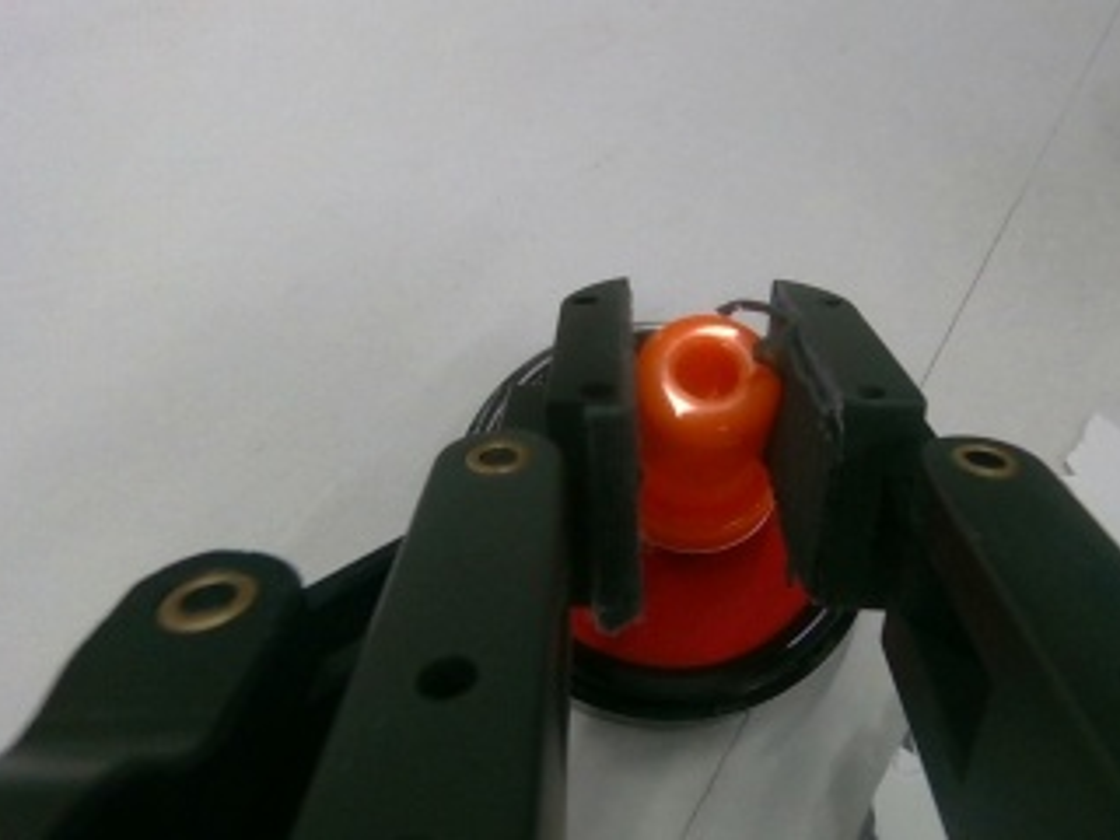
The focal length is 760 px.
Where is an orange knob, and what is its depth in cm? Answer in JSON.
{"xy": [705, 390], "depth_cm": 10.1}
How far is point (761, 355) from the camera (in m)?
0.099
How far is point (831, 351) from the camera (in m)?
0.085
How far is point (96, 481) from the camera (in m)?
0.127
